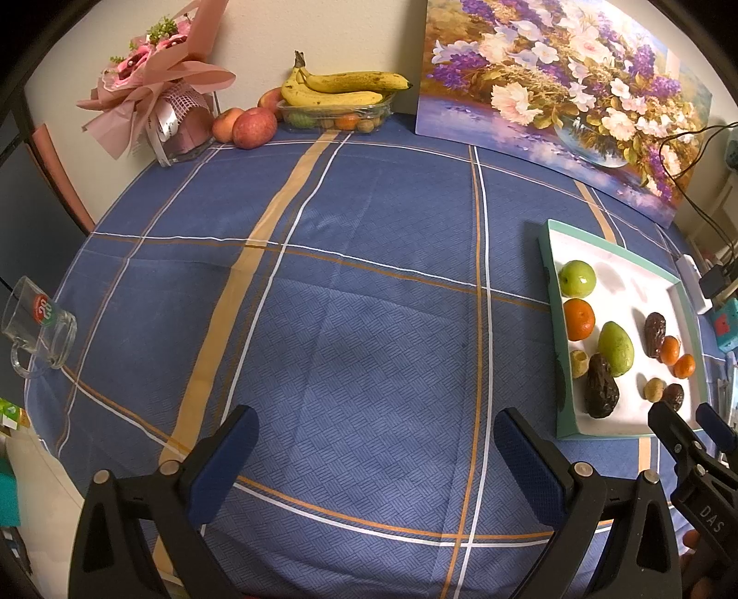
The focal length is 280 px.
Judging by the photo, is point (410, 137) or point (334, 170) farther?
point (410, 137)

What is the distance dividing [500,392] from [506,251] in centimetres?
15.1

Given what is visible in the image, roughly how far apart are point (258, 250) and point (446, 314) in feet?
0.630

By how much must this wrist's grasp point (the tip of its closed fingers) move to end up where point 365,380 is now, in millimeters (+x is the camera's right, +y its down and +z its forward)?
(-5, 7, 77)

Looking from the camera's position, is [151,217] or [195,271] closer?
[195,271]

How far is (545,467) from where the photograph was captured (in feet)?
0.213

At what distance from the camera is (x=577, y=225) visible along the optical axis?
0.291 m

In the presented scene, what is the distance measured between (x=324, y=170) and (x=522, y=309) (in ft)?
0.945

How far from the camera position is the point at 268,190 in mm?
307

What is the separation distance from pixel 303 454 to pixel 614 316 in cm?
34.0

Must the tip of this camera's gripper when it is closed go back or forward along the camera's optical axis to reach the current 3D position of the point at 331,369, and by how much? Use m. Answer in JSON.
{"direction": "forward", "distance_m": 0.080}

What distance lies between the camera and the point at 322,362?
0.699 feet

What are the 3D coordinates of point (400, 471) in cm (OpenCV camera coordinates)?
(1.9, 10.3, 17.7)

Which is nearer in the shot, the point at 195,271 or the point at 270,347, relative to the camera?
the point at 270,347

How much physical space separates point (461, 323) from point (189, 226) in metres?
0.331

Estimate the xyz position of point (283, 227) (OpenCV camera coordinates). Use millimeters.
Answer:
(-95, -101, 276)

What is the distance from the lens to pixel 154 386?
0.642 ft

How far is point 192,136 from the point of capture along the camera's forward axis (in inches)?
13.54

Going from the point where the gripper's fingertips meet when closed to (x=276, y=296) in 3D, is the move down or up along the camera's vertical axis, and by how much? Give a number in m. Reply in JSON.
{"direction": "up", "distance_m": 0.059}

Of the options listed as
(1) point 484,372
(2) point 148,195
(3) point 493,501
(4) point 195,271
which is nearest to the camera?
(3) point 493,501

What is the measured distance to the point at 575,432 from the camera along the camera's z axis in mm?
159

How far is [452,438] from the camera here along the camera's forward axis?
18.8cm

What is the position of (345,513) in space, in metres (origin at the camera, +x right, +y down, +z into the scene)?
(-0.019, 0.130, 0.162)

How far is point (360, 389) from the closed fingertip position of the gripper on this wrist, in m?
0.075

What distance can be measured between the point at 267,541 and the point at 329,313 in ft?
0.620

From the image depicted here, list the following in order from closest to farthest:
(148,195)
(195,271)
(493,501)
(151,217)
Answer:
(493,501) < (195,271) < (151,217) < (148,195)

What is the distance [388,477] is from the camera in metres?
0.175
